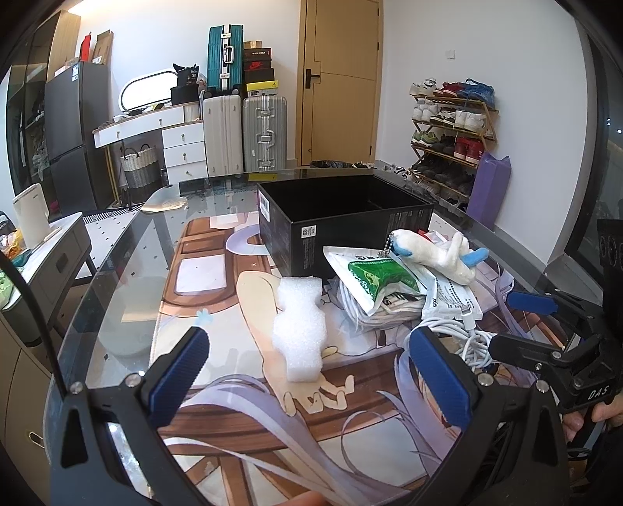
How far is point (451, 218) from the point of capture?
0.42 meters

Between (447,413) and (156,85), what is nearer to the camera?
(447,413)

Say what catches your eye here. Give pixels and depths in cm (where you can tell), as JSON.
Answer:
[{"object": "printed mat", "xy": [203, 273], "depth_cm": 24.5}, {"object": "white cable", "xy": [467, 343]}, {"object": "white plush toy", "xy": [432, 253], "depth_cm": 18.9}, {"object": "green-and-white packet", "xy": [374, 278], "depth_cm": 17.9}, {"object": "white foam block", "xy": [299, 331], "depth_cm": 16.3}, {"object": "open black box", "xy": [343, 222], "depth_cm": 20.4}]

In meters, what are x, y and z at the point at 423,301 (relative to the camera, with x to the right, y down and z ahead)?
(0.101, 0.038, 0.194)

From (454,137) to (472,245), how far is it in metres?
1.54

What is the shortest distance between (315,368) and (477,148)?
5.301ft

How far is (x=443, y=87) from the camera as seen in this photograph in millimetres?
1212

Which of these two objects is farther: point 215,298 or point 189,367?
point 215,298

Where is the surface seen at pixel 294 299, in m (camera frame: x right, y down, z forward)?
(-0.013, 0.032, 0.190)

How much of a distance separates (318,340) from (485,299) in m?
0.21

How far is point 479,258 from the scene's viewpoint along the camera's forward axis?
0.18m

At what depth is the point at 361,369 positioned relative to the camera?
16.2 cm

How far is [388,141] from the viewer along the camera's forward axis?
2.29 m

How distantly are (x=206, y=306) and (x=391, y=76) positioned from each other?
275.5 centimetres

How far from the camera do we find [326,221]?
0.20 meters

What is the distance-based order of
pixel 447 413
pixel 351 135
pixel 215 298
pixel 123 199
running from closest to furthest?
pixel 447 413 < pixel 215 298 < pixel 123 199 < pixel 351 135

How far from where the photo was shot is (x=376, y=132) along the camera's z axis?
241.8 cm

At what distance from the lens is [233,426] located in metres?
0.12
